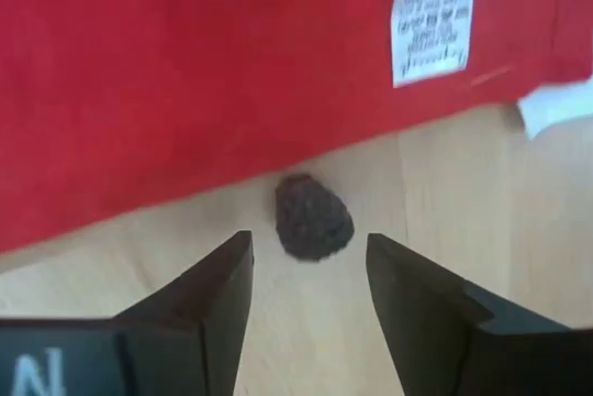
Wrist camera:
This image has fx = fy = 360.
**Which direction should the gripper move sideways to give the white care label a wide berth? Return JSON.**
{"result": "left"}

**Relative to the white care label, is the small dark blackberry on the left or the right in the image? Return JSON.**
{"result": "left"}

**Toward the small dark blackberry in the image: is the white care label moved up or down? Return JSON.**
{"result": "down"}

